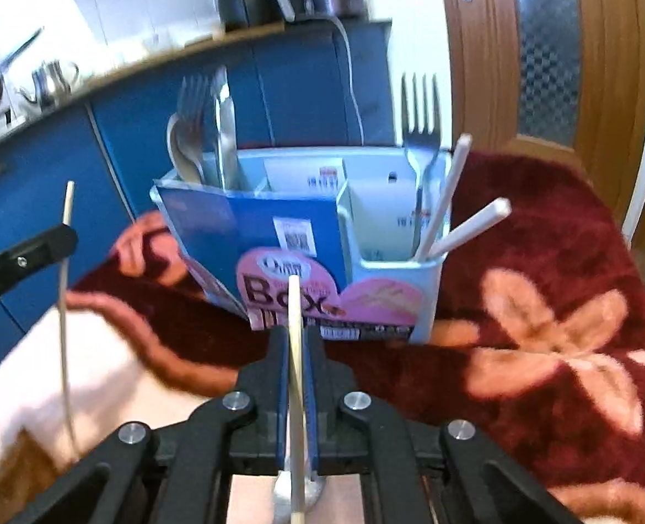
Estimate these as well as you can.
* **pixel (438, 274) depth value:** 7.2 in
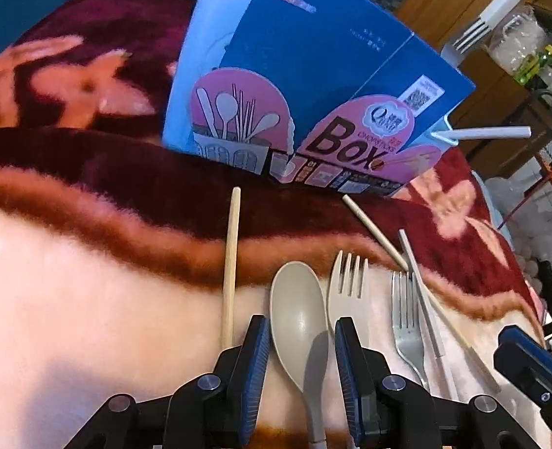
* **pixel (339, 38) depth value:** 4.3 in
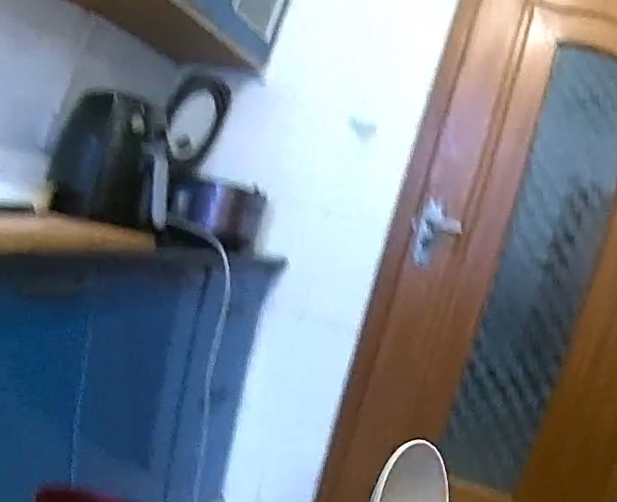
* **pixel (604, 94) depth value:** 52.4 in
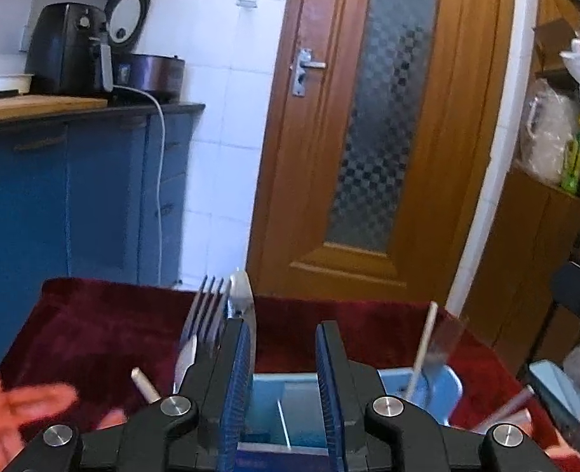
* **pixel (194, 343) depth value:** 8.0 in
